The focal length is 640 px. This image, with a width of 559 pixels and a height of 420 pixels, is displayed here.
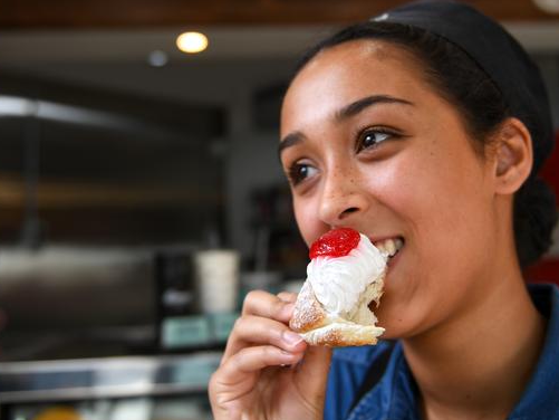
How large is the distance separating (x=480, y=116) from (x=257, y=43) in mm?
2426

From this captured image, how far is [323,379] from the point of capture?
128 centimetres

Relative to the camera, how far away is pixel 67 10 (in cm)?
327

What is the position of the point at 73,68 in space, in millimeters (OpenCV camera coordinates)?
(-1602, -1097, 5110)

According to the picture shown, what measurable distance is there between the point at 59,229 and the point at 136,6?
233 centimetres

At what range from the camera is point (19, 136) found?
4910 millimetres

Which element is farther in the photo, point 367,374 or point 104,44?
point 104,44

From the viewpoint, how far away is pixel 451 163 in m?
1.15

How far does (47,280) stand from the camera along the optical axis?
4.97m

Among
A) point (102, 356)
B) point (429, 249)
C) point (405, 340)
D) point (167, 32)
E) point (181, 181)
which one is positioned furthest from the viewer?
point (181, 181)

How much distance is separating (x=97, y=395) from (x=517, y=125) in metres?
1.66

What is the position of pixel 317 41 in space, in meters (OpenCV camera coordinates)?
(0.08, -0.35, 1.34)

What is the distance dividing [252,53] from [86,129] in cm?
211

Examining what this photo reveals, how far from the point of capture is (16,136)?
4.90m

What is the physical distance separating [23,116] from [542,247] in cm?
434

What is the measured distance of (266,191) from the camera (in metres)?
6.14

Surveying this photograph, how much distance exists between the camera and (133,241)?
17.6 ft

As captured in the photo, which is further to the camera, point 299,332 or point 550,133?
point 550,133

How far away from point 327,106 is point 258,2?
231cm

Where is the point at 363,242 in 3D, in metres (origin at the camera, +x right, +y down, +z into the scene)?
(0.14, 0.06, 1.08)

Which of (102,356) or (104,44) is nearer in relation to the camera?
(102,356)

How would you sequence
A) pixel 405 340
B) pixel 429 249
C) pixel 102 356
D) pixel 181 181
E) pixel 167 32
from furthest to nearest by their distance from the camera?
pixel 181 181
pixel 167 32
pixel 102 356
pixel 405 340
pixel 429 249

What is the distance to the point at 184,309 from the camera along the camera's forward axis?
246 cm
